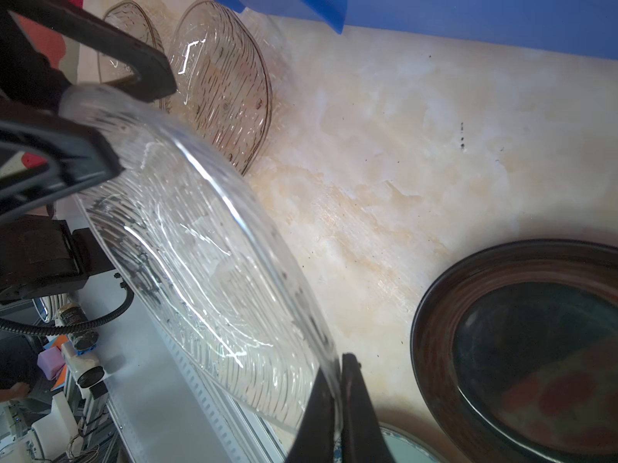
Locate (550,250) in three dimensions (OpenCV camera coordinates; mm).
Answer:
(123, 9, 119)

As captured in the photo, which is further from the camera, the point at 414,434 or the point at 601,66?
the point at 414,434

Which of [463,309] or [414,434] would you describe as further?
[414,434]

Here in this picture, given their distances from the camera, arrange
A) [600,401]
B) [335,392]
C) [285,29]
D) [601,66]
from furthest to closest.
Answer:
[285,29], [600,401], [601,66], [335,392]

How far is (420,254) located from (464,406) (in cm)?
9.8

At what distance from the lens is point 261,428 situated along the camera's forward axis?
33.5cm

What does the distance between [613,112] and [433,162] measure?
0.084 m

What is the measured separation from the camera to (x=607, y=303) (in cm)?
11.5

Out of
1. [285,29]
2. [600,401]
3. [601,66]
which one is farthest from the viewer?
[285,29]

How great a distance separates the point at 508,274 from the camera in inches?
5.40

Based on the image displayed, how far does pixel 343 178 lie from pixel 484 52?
112 millimetres

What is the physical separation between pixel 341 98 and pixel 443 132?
78 millimetres

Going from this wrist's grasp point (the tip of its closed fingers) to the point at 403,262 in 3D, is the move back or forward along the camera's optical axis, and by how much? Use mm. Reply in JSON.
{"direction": "forward", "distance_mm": 89}

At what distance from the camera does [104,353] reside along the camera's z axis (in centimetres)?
64.7

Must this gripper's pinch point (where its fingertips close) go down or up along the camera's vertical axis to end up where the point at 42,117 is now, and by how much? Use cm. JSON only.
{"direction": "up", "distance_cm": 7.6}

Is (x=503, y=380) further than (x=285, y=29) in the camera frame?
No

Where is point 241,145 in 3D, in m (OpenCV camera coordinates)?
(-0.064, -0.080, 0.260)

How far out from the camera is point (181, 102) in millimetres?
302

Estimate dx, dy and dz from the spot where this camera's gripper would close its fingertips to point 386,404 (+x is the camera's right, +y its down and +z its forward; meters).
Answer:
(0.057, 0.090, 0.123)

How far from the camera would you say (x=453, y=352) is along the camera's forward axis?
6.58 inches

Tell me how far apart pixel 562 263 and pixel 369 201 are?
11.6 cm

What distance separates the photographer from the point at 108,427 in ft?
2.725

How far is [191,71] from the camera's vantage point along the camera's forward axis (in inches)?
11.12

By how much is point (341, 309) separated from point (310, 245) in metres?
0.059

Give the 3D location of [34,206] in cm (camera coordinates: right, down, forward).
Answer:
(-8.7, -0.8, 9.3)

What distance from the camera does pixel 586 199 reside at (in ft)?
0.388

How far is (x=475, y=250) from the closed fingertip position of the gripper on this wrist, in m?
0.119
